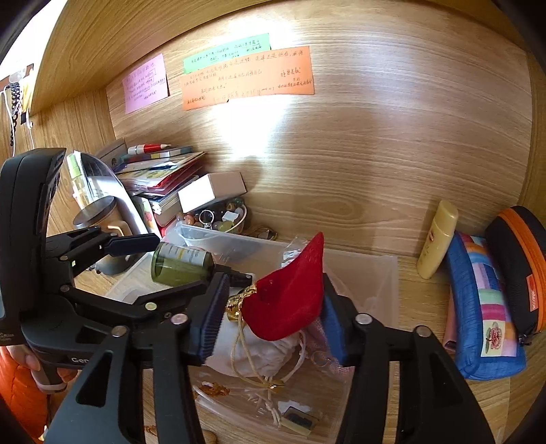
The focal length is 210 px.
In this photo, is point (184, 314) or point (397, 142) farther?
point (397, 142)

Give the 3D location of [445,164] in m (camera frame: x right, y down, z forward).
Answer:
(0.211, -0.076, 0.180)

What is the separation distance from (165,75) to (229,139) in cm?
17.2

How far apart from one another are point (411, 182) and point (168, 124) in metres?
0.39

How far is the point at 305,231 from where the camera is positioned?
0.32 m

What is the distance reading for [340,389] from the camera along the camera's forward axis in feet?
0.46

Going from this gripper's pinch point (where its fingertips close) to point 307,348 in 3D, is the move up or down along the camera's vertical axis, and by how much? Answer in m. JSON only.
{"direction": "down", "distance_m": 0.071}

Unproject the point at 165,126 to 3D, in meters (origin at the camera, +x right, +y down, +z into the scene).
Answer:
(-0.187, -0.182, 0.315)

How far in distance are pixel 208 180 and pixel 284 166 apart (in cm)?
10.3

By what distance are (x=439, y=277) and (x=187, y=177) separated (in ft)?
1.30

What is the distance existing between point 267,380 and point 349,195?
0.23 metres

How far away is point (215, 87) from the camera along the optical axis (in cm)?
24.5

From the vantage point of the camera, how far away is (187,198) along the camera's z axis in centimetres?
28.1

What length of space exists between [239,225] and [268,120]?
0.479 feet

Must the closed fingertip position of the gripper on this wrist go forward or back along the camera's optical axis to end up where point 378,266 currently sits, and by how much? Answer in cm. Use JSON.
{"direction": "forward", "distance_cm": 4.1}

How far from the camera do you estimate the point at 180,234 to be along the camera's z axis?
26.0 centimetres

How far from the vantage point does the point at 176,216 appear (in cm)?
30.6

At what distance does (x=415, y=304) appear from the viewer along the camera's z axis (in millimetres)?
197

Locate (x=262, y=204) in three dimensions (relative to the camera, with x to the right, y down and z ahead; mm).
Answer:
(-11, -35, 325)

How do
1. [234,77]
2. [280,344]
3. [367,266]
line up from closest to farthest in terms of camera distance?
1. [280,344]
2. [367,266]
3. [234,77]

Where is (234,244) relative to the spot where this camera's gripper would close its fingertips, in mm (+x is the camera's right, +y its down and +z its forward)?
(-40, -18, 99)

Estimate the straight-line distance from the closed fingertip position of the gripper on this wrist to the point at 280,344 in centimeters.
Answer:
5.4

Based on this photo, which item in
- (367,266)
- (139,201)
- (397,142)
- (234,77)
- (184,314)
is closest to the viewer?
(184,314)

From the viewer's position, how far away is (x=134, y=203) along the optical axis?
28.1 centimetres

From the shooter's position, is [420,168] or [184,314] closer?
[184,314]

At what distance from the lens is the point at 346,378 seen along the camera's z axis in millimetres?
145

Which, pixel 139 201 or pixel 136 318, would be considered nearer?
pixel 136 318
